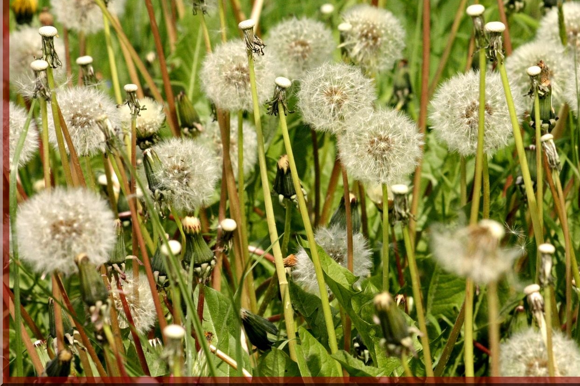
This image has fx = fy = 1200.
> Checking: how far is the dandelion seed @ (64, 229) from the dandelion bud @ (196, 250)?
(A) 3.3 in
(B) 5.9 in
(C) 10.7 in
A
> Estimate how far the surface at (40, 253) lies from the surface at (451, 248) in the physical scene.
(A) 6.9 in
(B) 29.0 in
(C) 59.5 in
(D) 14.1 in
A
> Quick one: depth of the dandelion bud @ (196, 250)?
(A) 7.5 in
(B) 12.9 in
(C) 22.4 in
C
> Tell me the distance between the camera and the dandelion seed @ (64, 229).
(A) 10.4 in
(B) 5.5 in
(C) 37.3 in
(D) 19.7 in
D
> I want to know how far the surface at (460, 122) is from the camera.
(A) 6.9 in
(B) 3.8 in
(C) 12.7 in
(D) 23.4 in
D
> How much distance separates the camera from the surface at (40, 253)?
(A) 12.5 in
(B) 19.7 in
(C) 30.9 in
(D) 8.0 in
B
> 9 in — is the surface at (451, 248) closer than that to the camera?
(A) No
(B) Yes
A
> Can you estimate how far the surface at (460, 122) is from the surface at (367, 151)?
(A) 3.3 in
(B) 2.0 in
B
